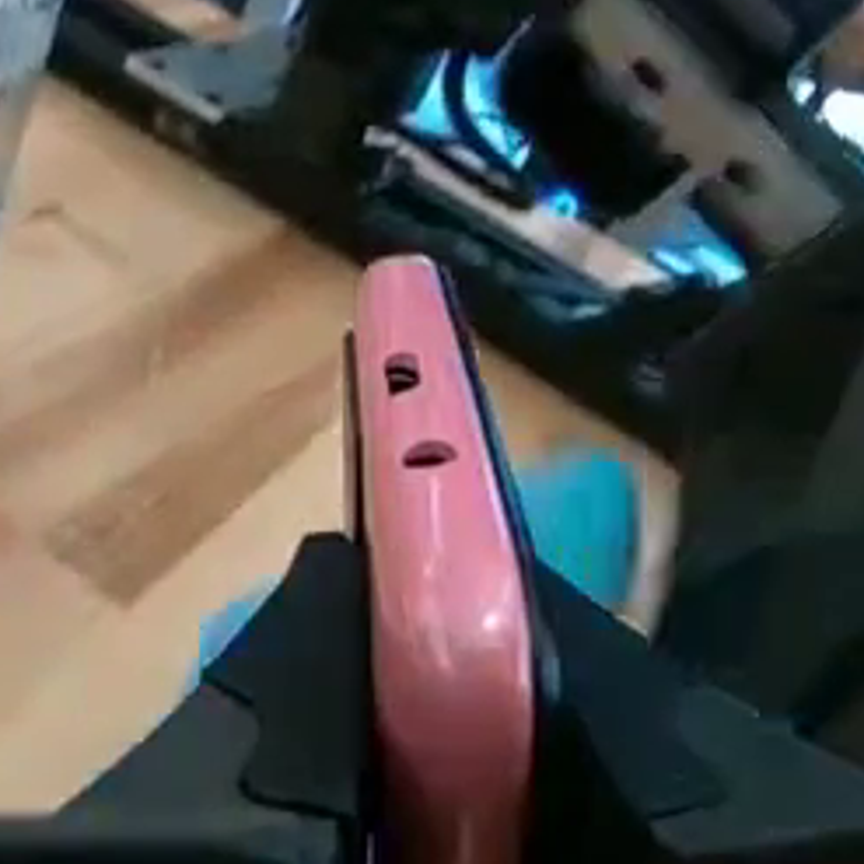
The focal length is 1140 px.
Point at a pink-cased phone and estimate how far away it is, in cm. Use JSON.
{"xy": [456, 690], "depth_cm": 7.5}
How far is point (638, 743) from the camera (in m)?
0.067
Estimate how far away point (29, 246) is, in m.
0.373
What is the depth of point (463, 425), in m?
0.098
